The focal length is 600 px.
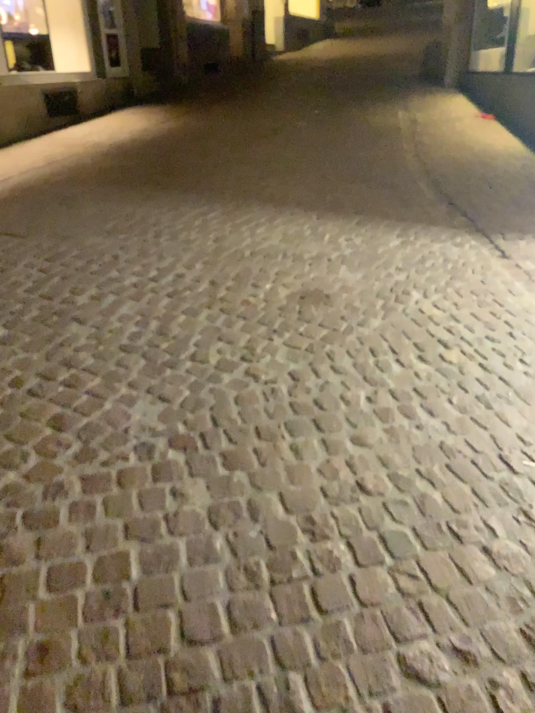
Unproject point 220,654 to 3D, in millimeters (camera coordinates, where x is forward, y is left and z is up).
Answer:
(1316, 102, -673)

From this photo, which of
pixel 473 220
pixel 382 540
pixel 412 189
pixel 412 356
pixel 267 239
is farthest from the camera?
pixel 412 189

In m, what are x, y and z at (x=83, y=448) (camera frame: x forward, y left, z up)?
(1.87, 0.57, -0.31)

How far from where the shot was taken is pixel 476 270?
3.35 m

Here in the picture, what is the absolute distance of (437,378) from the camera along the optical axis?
2.33 meters

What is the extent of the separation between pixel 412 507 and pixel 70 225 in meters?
2.88

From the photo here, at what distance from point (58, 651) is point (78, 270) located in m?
2.17

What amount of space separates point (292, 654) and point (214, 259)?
235cm

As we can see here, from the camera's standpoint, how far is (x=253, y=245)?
3541 mm

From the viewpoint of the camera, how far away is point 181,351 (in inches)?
95.0

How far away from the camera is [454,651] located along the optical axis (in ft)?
4.43

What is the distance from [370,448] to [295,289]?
4.10ft

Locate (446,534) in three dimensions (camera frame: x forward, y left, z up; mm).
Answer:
(1648, -494, -512)

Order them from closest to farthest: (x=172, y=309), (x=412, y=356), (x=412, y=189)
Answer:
1. (x=412, y=356)
2. (x=172, y=309)
3. (x=412, y=189)

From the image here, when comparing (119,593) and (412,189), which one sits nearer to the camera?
(119,593)

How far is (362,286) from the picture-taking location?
3.08m

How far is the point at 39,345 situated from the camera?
2.41 m

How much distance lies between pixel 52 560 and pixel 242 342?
122cm

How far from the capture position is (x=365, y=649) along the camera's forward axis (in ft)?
4.41

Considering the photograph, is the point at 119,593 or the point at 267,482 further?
the point at 267,482

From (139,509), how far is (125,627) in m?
0.36

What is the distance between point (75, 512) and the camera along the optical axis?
5.37 ft
